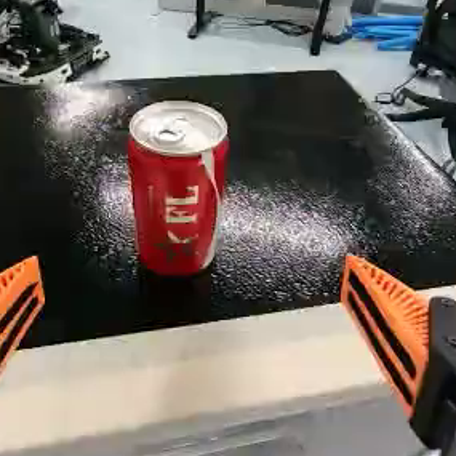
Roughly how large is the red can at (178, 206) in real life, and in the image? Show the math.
Physical size: about 11.3 cm
Edge pixels: (178, 101), (178, 274)
Apparent size = 274 - 101 = 173 px
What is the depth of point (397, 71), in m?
2.475
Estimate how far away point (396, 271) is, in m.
0.269
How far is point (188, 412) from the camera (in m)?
0.195
